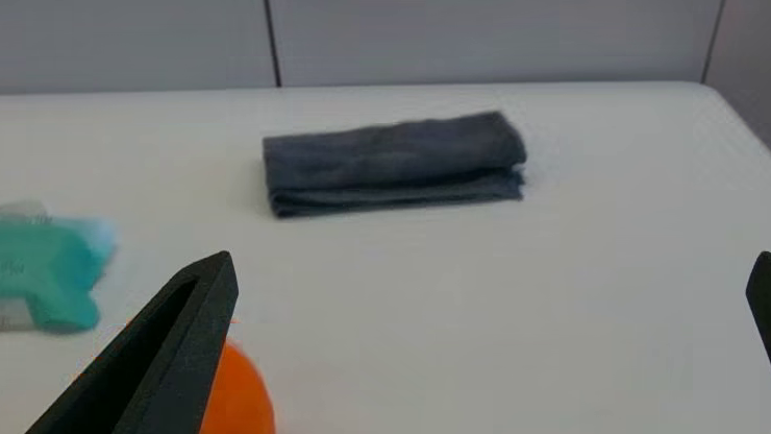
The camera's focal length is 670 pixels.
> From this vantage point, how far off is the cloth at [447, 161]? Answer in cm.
45.9 cm.
